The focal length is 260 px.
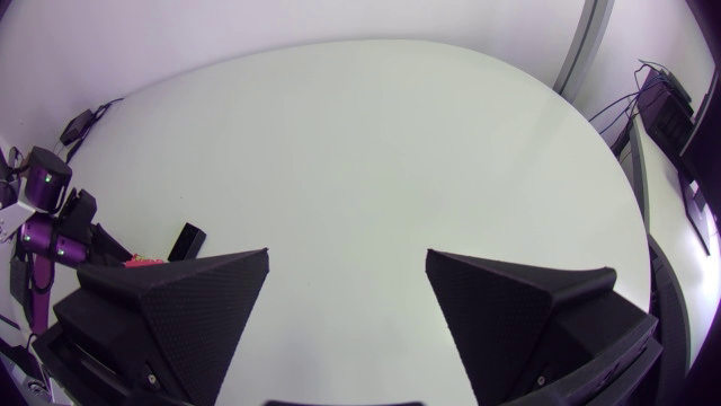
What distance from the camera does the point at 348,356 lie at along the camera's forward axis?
9.14 inches

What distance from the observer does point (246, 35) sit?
1.898ft

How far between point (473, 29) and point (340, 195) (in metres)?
0.635

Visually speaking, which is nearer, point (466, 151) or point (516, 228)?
point (516, 228)

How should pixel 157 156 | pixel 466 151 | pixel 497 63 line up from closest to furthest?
pixel 466 151 < pixel 157 156 < pixel 497 63

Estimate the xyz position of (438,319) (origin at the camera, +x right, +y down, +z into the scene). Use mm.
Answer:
(97, 144, 247)

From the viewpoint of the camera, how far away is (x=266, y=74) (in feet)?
1.769

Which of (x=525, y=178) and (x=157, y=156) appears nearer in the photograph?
(x=525, y=178)

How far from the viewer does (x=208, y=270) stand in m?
0.067

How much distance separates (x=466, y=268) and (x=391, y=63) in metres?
0.550

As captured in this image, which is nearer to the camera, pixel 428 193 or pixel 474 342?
pixel 474 342

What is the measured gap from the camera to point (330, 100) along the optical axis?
0.458m

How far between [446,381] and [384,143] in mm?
337

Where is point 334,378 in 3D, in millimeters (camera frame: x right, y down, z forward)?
(-18, 200, 219)

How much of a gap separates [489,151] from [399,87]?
0.215 m

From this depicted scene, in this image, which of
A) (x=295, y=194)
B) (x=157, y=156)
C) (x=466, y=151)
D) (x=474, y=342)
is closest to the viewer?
(x=474, y=342)

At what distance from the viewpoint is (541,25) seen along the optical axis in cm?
50.3

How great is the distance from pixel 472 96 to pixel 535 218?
274mm

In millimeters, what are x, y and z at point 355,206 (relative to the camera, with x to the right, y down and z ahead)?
(6, 22, 333)

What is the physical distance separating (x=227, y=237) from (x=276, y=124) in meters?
0.217

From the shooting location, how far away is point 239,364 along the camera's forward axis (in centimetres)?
22.6

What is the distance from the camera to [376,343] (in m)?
0.238

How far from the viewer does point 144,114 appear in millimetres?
535
